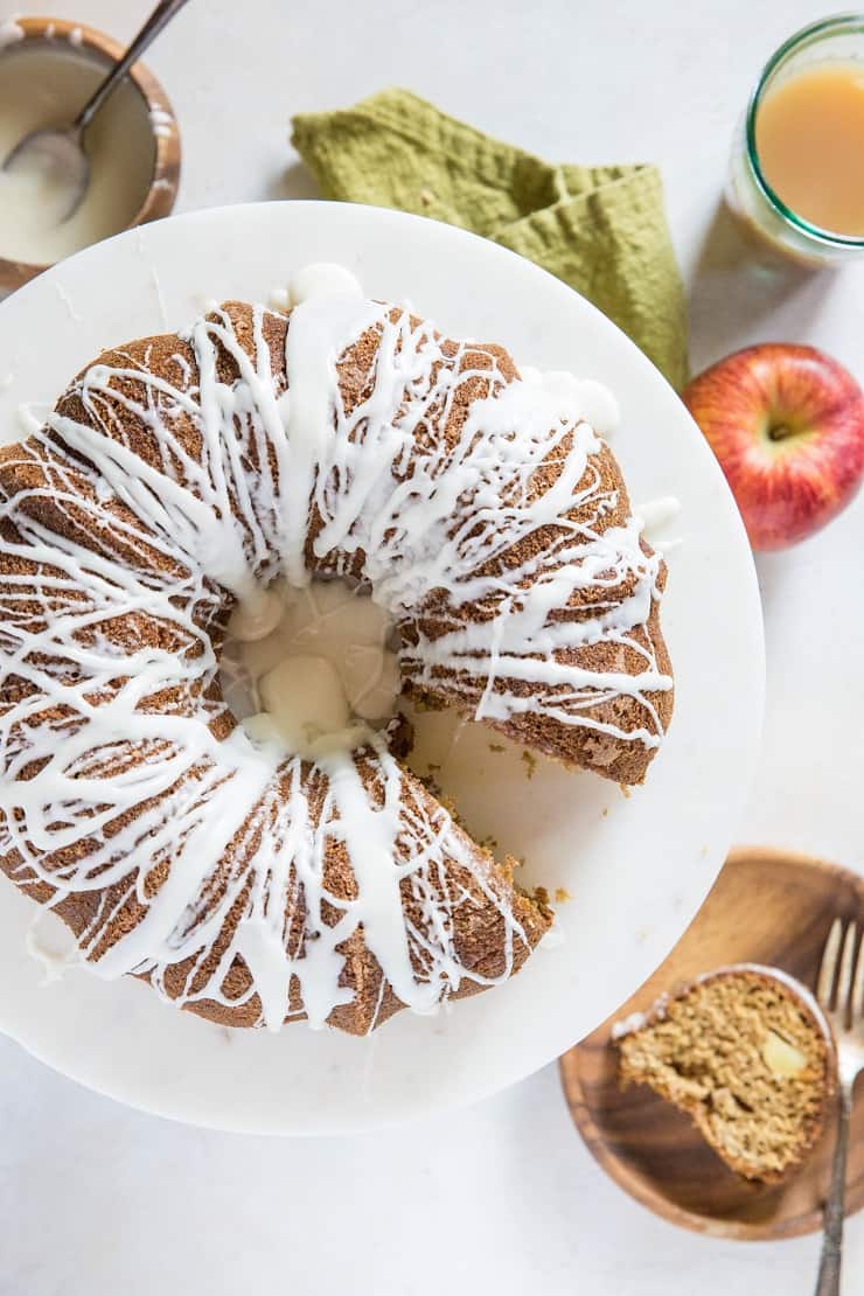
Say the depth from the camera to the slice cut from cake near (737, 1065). Around 834 millimeters.
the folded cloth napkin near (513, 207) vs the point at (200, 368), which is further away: The folded cloth napkin near (513, 207) is the farther one.
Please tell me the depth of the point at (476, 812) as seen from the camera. Looks like 761 millimeters.
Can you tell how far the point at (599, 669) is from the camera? I'd estimate 707 millimeters.
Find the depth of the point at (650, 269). It's about 819 millimeters away.
